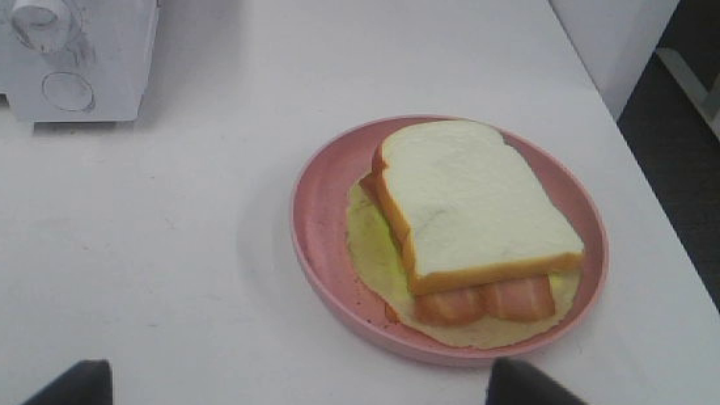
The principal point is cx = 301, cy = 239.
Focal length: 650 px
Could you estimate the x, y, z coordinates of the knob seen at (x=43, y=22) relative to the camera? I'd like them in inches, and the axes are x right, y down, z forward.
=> (-6.5, -5.4, 16.6)
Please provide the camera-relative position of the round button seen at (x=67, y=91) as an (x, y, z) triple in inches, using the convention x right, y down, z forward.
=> (-6.8, -4.3, 19.0)
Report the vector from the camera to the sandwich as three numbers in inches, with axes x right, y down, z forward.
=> (3.8, 0.0, 15.6)
